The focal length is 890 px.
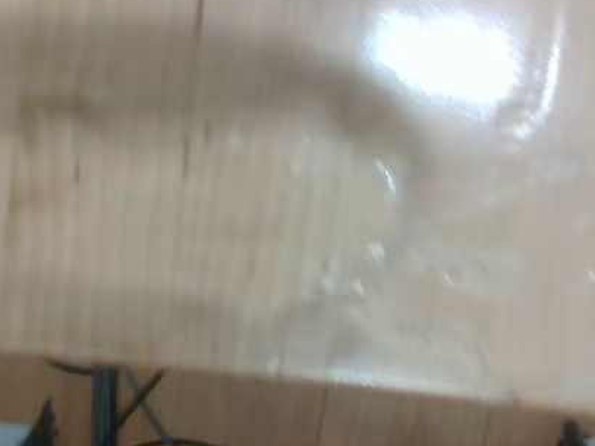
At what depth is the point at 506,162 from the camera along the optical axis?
9.53 inches

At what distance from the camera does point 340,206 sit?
24.0cm

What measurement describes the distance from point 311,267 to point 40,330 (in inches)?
2.92

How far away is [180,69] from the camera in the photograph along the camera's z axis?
0.231 meters

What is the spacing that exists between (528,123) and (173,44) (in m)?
0.097

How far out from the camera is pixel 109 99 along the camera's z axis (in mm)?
231

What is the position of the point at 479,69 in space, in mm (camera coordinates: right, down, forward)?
(49, -41, 237)

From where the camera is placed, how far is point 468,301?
248 millimetres

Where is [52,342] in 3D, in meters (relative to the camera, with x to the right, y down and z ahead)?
(-0.066, 0.032, 0.241)

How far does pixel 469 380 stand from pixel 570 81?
87mm

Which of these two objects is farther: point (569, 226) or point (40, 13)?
point (569, 226)

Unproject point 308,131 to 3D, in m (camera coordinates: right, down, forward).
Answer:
(0.003, -0.024, 0.236)

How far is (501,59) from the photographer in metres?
0.237

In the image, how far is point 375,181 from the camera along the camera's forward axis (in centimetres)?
24.0

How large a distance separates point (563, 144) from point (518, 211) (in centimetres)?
2.2

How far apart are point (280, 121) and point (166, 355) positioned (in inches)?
2.79

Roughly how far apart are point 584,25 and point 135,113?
121 mm

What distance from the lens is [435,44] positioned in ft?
0.770

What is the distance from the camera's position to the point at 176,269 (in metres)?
0.240
